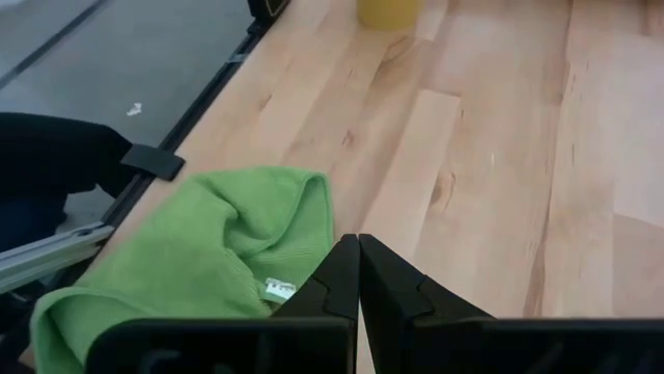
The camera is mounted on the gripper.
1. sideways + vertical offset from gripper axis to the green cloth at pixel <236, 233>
8.1cm to the left and 6.4cm down
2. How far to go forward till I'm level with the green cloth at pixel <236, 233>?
13.2cm
